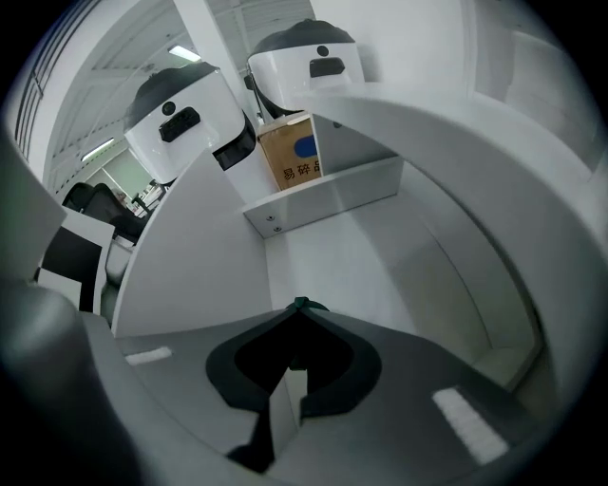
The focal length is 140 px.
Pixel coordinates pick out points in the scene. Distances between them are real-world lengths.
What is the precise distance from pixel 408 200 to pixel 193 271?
0.337 m

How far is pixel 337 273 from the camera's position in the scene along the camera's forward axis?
8.28 inches

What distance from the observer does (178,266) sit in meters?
0.081

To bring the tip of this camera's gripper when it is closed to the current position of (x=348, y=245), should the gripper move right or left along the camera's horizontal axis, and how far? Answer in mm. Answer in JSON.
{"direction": "right", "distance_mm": 84}

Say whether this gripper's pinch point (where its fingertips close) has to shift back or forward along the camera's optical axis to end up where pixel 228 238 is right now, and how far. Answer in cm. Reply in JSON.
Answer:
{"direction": "forward", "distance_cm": 5.2}

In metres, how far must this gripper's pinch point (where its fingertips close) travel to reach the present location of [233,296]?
0.066

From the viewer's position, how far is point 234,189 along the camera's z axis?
21.3cm

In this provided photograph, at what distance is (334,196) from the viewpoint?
0.770 ft

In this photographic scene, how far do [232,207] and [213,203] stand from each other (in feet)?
0.147

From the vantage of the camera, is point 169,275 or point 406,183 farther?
point 406,183

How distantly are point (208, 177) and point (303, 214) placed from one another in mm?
159

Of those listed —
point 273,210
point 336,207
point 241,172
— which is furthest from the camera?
point 241,172

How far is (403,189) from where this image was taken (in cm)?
24.2

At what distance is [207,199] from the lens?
137 millimetres

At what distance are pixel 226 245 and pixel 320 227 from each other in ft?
0.544

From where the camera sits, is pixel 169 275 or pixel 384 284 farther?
pixel 384 284

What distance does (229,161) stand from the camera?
55.2 cm

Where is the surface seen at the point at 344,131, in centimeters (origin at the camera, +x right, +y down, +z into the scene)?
(6.1, -15.3, 17.1)

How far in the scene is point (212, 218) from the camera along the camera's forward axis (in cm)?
13.8

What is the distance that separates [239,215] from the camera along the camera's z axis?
207 millimetres

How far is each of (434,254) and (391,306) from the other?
0.111 meters

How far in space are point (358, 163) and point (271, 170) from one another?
339 mm

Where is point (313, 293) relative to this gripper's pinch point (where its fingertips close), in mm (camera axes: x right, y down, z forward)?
(26, 28, 97)

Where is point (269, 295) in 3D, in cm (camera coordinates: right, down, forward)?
(-5.0, 8.9, 21.4)

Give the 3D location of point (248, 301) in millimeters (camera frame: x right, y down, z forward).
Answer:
(-61, 72, 153)

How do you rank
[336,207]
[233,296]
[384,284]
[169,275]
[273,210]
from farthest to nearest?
1. [336,207]
2. [273,210]
3. [384,284]
4. [233,296]
5. [169,275]

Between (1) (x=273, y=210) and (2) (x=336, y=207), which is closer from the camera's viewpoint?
(1) (x=273, y=210)
